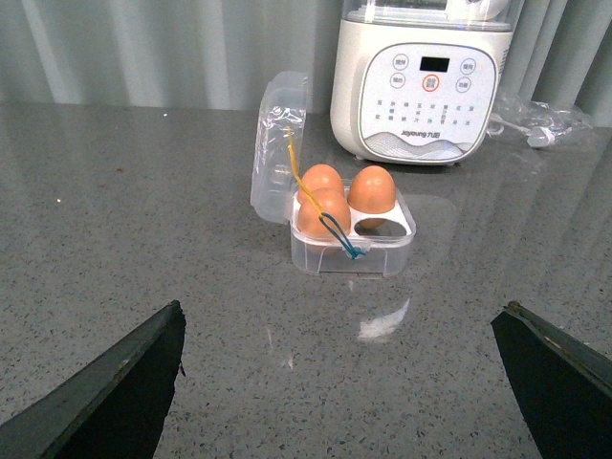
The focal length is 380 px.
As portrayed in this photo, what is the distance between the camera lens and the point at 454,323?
0.272m

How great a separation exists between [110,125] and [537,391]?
2.240 ft

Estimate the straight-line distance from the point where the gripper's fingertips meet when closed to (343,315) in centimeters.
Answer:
17.7

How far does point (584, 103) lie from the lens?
716 mm

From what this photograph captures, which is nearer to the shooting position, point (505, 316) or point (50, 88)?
point (505, 316)

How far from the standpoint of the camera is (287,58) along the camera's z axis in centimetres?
67.5

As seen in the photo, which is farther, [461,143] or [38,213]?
[461,143]

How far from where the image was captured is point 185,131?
0.607 meters

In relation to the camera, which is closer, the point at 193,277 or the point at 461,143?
the point at 193,277

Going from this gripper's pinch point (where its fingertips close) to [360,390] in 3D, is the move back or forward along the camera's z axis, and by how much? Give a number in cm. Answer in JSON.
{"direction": "forward", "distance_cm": 12.1}

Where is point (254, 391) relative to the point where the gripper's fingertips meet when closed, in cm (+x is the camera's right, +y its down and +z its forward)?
(-3.8, 6.8, 11.7)

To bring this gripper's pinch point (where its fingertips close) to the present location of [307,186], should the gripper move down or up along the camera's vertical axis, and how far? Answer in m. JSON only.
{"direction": "up", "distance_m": 0.062}

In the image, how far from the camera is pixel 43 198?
0.401m

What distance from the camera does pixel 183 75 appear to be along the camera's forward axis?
0.690 metres

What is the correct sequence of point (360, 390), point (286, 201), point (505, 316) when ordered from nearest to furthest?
point (505, 316) < point (360, 390) < point (286, 201)

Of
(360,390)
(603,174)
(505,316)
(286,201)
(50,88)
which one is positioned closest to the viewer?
(505,316)

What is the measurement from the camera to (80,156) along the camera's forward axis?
50.3 centimetres

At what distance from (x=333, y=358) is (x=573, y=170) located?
49.6 centimetres

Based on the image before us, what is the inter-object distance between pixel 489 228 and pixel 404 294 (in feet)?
0.506

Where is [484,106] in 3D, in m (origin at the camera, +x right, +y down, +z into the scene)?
(0.207, -0.149, 0.439)

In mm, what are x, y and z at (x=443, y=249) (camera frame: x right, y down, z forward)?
(127, 13, 353)

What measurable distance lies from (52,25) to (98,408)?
2.626 ft

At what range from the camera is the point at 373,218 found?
0.321 metres

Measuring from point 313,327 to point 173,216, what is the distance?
19.9 cm

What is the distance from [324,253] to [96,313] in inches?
6.66

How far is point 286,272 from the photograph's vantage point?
31.2 centimetres

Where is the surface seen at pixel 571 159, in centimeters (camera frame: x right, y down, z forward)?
(40.2, -11.5, 57.2)
